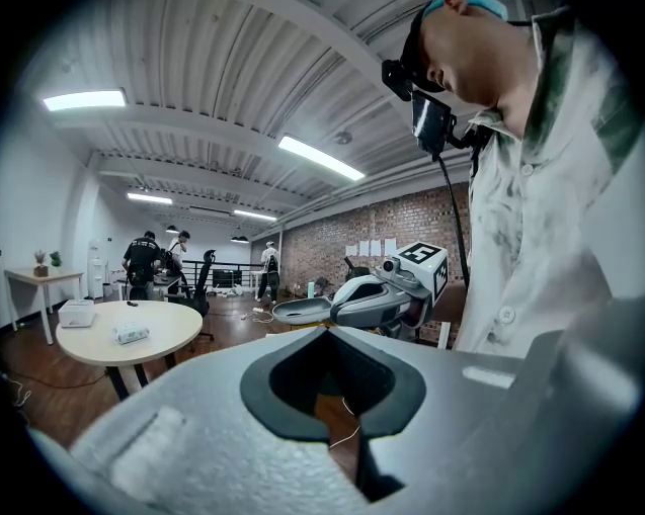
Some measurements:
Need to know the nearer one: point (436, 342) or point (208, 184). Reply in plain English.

In this photo, of point (436, 342) and point (208, 184), the one closer to the camera is point (436, 342).

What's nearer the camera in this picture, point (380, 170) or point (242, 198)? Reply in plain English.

Out of point (380, 170) and point (242, 198), closest to the camera is point (380, 170).

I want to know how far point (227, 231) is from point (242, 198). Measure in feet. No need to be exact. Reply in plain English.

Point (242, 198) lies at a distance from point (227, 231) of about 6 ft.

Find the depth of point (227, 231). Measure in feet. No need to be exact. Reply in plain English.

The depth at point (227, 231) is 16 ft.

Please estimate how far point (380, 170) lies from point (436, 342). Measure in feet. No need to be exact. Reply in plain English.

The distance separating point (380, 170) and point (436, 342) is roughly 9 ft.

